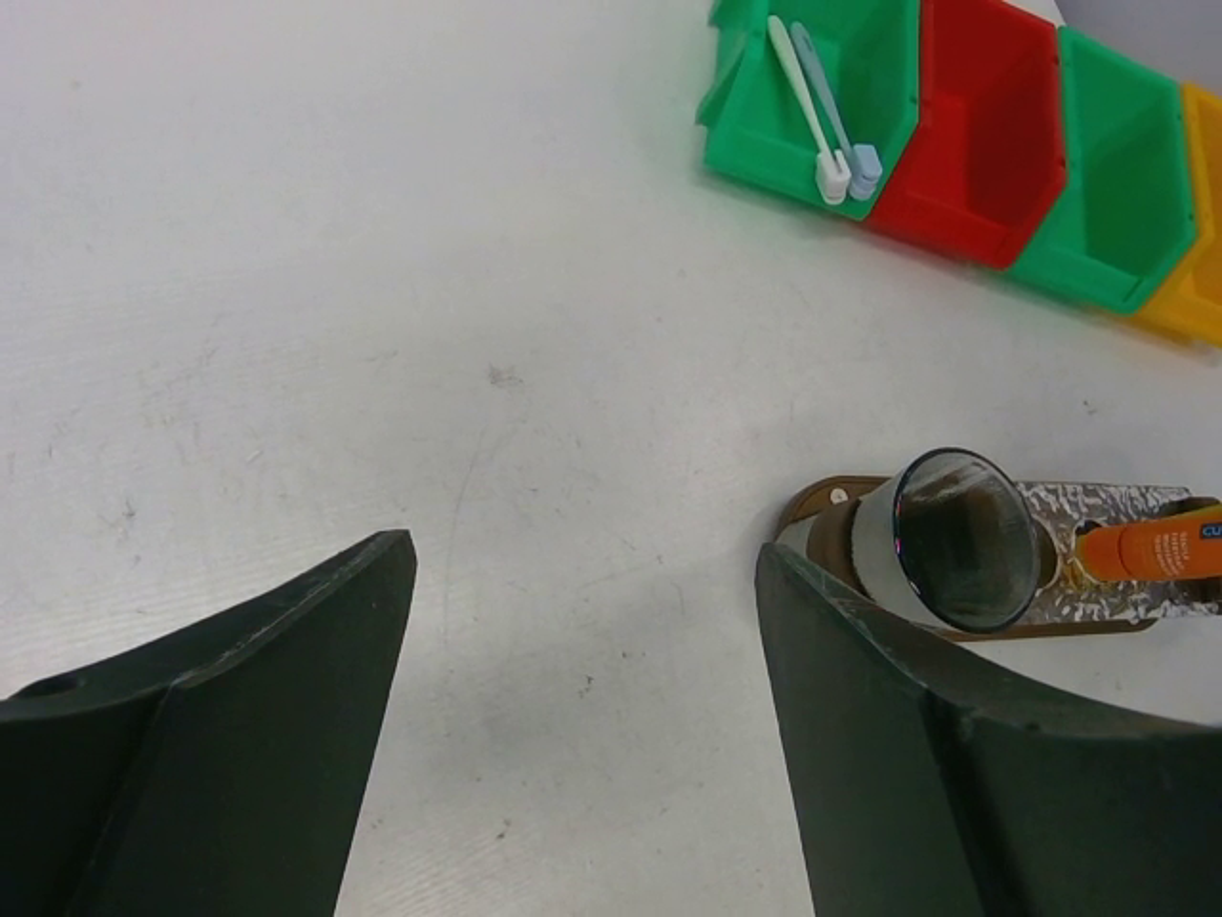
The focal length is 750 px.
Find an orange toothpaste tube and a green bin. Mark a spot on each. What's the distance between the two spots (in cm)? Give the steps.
Orange toothpaste tube: at (1180, 545), depth ≈ 36.1 cm
Green bin: at (867, 39), depth ≈ 53.8 cm
Gap across the image ≈ 36.0 cm
Depth gap = 53.8 - 36.1 = 17.7 cm
Straight-line distance = √(gap across the image² + depth gap²) = √(36.0² + 17.7²) = 40.1 cm
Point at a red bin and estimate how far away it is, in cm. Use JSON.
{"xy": [978, 180], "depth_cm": 56.8}
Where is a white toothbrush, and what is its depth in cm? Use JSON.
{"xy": [833, 176], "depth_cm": 46.1}
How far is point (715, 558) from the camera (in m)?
0.437
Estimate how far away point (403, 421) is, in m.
0.399
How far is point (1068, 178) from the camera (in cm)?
50.0
